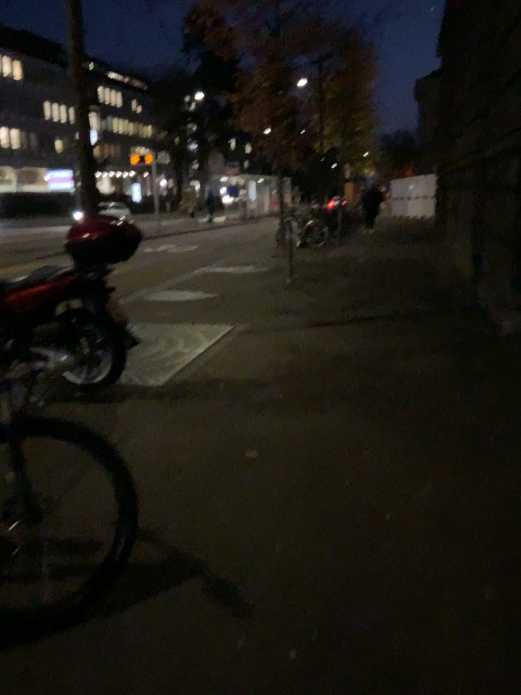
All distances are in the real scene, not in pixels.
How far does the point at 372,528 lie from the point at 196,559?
2.33 ft

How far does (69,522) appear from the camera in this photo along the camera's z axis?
2.55 metres

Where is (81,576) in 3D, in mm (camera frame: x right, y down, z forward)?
(-609, 775, 2067)

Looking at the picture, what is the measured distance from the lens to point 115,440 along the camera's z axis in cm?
347

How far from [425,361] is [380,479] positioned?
211 centimetres

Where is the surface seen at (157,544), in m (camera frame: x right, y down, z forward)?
(-0.40, 0.77, 2.37)

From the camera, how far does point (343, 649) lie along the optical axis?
1.83 meters

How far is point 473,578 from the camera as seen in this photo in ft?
6.96

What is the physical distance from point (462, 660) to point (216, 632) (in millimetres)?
733

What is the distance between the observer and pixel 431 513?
254 centimetres

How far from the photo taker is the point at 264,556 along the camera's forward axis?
2.29 m

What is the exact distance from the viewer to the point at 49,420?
7.42 ft

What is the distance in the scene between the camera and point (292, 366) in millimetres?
4739

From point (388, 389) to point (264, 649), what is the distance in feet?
8.29

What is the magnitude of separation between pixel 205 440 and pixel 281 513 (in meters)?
0.92

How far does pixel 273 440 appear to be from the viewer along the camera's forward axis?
3360mm

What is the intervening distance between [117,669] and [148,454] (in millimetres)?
1521

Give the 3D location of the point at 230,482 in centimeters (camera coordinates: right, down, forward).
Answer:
(-14, 64, 288)
